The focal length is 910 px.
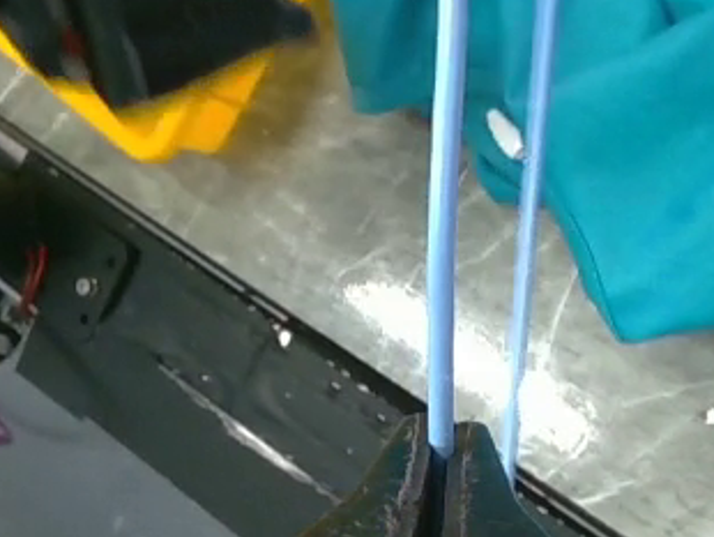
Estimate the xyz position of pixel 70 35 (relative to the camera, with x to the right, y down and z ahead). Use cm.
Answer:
(-9.3, -7.6, 31.7)

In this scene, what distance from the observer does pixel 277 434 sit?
1.712 feet

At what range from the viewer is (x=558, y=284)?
45.3cm

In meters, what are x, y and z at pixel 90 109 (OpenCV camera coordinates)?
(-0.144, -0.086, 0.524)

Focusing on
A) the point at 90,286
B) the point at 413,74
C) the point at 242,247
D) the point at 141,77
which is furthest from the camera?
the point at 90,286

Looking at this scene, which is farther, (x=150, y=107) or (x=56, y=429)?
(x=56, y=429)

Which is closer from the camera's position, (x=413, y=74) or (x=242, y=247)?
(x=413, y=74)

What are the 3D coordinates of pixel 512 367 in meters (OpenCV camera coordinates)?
(0.080, 0.051, 0.456)

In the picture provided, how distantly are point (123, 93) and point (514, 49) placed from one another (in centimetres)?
16.3

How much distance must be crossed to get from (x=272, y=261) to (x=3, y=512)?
0.259 metres

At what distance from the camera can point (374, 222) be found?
0.505m

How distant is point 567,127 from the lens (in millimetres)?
367

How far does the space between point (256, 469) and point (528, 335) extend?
0.179m

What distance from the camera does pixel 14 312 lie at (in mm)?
621

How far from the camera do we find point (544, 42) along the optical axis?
1.243 feet

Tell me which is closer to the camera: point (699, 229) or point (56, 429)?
point (699, 229)

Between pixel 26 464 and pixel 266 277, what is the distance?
215mm

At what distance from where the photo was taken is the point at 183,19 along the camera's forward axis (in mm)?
325

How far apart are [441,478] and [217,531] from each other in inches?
17.67

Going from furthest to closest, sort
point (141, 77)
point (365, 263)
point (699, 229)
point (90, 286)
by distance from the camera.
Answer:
1. point (90, 286)
2. point (365, 263)
3. point (699, 229)
4. point (141, 77)

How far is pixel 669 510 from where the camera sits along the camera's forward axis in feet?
1.365

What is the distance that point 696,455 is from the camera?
412 mm

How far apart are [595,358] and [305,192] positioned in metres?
0.192
